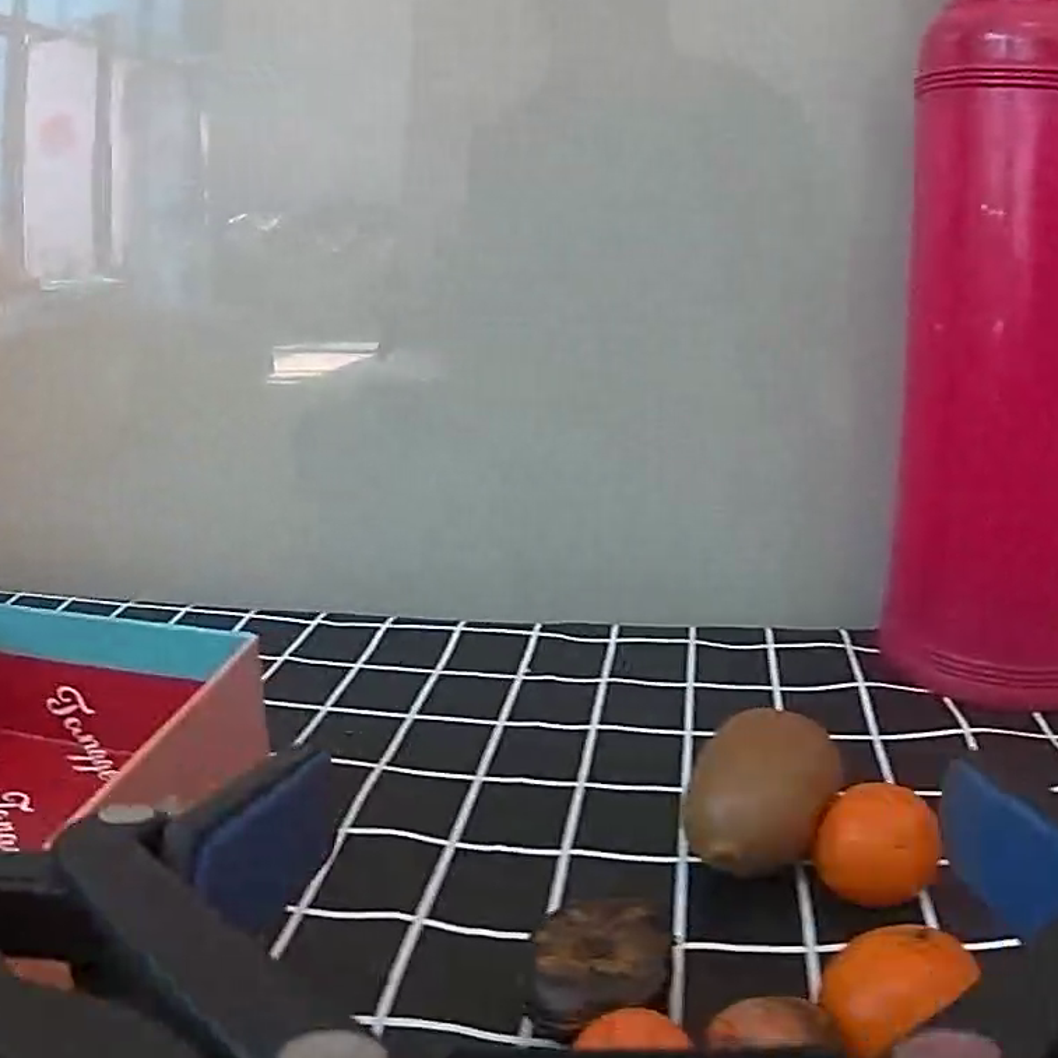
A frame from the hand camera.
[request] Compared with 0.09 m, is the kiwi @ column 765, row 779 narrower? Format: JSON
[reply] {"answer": true}
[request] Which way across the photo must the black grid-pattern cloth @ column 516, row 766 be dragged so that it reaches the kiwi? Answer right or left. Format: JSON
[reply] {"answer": "right"}
